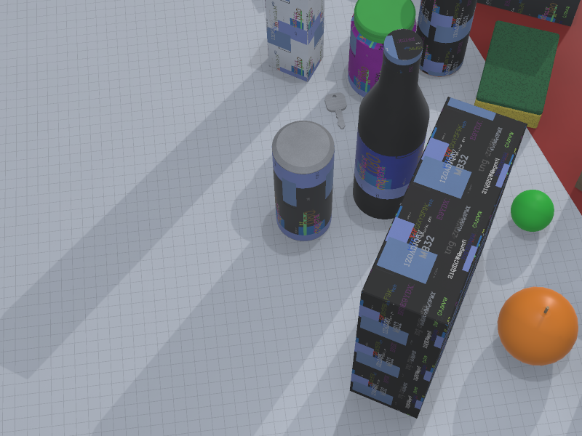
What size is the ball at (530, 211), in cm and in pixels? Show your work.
Physical span ≈ 3.9 cm
Endpoints: (517, 225), (547, 195)
Span in the image = √((547 - 517)² + (225 - 195)²) = 42 px
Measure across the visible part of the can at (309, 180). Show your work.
Physical span ≈ 5.1 cm
Endpoints: (273, 180), (332, 180)
Span in the image = 332 - 273 = 59 px
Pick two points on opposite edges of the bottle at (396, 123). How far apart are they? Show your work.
Physical span ≈ 5.8 cm
Endpoints: (358, 119), (427, 128)
Span in the image = √((427 - 358)² + (128 - 119)²) = 70 px
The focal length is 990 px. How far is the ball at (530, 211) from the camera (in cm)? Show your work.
Depth = focal length · physical span / span in the image = 990 · 3.9 / 42 = 91.9 cm
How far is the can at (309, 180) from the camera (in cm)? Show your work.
Depth = focal length · physical span / span in the image = 990 · 5.1 / 59 = 85.6 cm
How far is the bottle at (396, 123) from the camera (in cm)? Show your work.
Depth = focal length · physical span / span in the image = 990 · 5.8 / 70 = 82.0 cm
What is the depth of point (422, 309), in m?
0.668
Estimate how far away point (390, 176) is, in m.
0.875
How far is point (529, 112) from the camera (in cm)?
97.1
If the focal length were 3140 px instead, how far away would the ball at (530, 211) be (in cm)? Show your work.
Depth = focal length · physical span / span in the image = 3140 · 3.9 / 42 = 291.6 cm
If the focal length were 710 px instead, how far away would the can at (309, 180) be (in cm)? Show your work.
Depth = focal length · physical span / span in the image = 710 · 5.1 / 59 = 61.4 cm
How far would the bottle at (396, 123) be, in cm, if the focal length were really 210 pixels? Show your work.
Depth = focal length · physical span / span in the image = 210 · 5.8 / 70 = 17.4 cm
